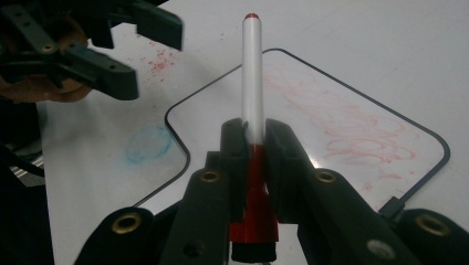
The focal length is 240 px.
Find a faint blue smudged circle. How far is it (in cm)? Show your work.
Pixel: (148, 146)
Edge pixels: (126, 149), (170, 138)
Size in pixels = √((170 − 126)² + (149 − 138)²) = 45 px
Real size ≈ 4.6 cm
Depth = focal length × real size ÷ size in pixels = 240 × 4.6 ÷ 45 = 24.5 cm
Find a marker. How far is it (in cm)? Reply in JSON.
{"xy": [252, 234], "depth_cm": 8.7}
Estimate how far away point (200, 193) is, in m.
0.065
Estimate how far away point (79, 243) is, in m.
0.190
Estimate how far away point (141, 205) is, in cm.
19.5
